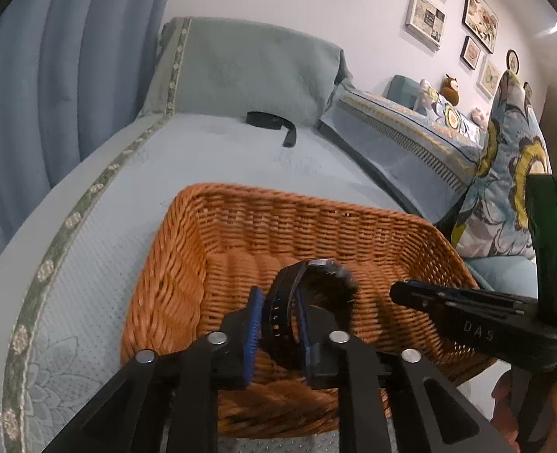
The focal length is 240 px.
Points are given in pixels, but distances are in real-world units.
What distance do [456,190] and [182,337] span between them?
521 millimetres

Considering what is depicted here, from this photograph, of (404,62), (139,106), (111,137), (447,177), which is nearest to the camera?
(447,177)

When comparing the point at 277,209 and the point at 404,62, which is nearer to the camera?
the point at 277,209

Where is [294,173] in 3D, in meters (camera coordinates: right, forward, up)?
(0.031, 0.452, 0.103)

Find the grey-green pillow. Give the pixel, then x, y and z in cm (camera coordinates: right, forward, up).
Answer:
(249,65), at (-11.6, 78.4, 65.0)

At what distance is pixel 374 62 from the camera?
0.992 metres

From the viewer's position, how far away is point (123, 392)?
4.7 centimetres

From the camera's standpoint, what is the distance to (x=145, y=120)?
0.674 m

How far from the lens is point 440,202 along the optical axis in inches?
16.29

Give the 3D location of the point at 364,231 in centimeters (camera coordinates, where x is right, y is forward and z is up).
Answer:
(9.3, 24.3, -0.5)

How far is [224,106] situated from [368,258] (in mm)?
835

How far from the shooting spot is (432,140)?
466 mm

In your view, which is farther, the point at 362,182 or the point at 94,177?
the point at 362,182

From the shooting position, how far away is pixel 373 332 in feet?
0.590

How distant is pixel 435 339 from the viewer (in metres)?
0.178

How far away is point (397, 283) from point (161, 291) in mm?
173

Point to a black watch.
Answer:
(310, 287)

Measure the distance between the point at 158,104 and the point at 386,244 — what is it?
0.928 metres

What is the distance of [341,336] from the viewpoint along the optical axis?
0.249 feet

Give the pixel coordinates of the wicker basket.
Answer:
(188, 272)
